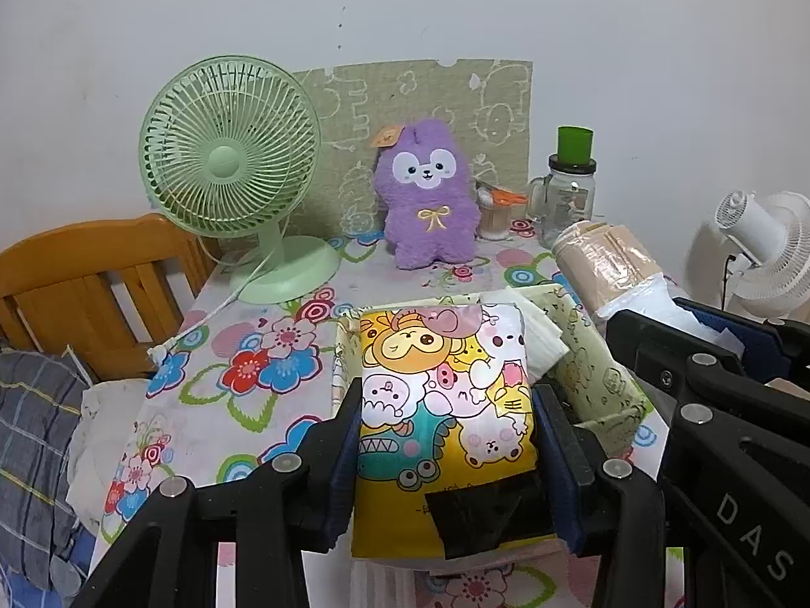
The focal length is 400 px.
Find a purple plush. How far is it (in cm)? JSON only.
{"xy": [420, 179], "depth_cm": 53.6}
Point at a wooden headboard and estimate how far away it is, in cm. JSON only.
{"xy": [132, 248], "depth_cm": 55.0}
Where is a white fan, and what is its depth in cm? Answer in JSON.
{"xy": [784, 240], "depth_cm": 58.8}
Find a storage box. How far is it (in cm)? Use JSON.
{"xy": [609, 405], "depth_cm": 25.8}
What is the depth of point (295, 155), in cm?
39.4
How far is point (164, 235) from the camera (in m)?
0.549
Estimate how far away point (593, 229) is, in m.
0.146
